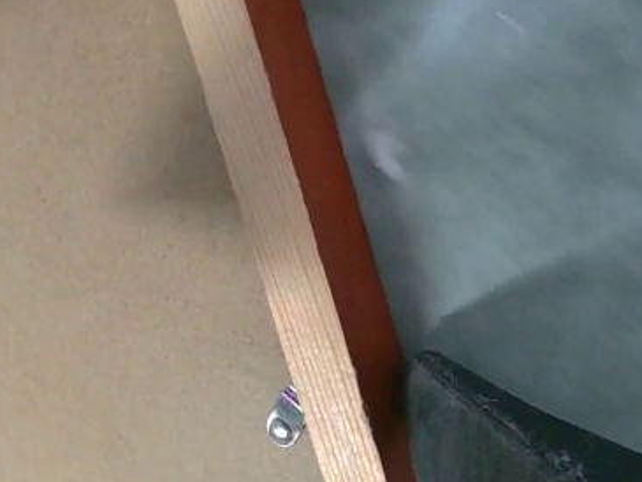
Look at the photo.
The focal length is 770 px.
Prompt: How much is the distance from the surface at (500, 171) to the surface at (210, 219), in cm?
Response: 5.9

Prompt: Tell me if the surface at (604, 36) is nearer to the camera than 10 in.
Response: Yes.

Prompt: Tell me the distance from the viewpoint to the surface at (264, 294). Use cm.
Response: 15.9

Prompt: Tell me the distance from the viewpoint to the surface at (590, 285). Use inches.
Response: 5.4

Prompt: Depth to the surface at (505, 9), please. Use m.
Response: 0.131

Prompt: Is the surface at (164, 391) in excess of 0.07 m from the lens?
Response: Yes.

